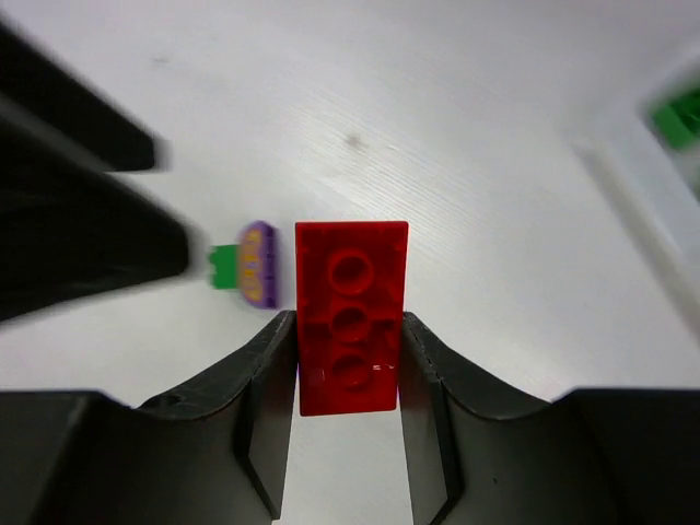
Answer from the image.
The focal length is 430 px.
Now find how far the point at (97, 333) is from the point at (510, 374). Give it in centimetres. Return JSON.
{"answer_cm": 32.0}
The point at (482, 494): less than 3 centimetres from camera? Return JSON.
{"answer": false}
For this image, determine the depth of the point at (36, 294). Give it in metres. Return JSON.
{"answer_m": 0.087}
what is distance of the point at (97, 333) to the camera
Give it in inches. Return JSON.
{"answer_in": 13.8}
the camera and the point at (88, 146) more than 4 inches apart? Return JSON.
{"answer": true}
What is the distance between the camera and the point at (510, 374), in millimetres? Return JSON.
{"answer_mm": 290}
